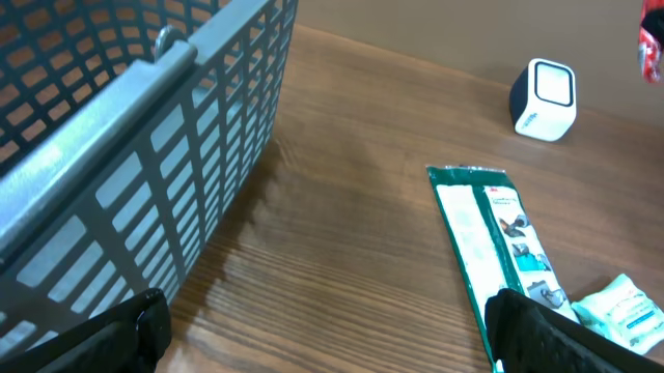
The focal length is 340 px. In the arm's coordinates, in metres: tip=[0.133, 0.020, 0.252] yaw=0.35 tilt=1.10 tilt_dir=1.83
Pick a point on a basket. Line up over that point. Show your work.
Basket: pixel (139, 102)
Where the gripper would land: below the picture
Error right in the picture ≈ -0.076 m
Error up in the picture ≈ 0.075 m
Picture right, in the arm's axes = (cos(yaw), sin(yaw)) = (cos(0.35), sin(0.35)) = (0.939, 0.343)
Picture up, in the arm's axes = (-sin(yaw), cos(yaw)) = (-0.343, 0.939)
Move = error right × picture right + error up × picture up = -0.076 × (0.939, 0.343) + 0.075 × (-0.343, 0.939) = (-0.097, 0.044) m
Target = tip + move = (0.133, 0.020) + (-0.097, 0.044) = (0.036, 0.064) m
Distance to move = √((-0.097)² + 0.044²) = 0.107 m
Already lined up (within 0.02 m)? 0.107 ≥ 0.02, so no
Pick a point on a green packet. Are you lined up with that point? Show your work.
Green packet: pixel (503, 262)
Where the gripper would land: below the picture
Error right in the picture ≈ 0.266 m
Error up in the picture ≈ 0.146 m
Picture right, in the arm's axes = (cos(yaw), sin(yaw)) = (cos(0.35), sin(0.35)) = (0.939, 0.343)
Picture up, in the arm's axes = (-sin(yaw), cos(yaw)) = (-0.343, 0.939)
Move = error right × picture right + error up × picture up = 0.266 × (0.939, 0.343) + 0.146 × (-0.343, 0.939) = (0.200, 0.228) m
Target = tip + move = (0.133, 0.020) + (0.200, 0.228) = (0.333, 0.248) m
Distance to move = √(0.200² + 0.228²) = 0.303 m
Lined up (within 0.02 m)? 0.303 ≥ 0.02, so no
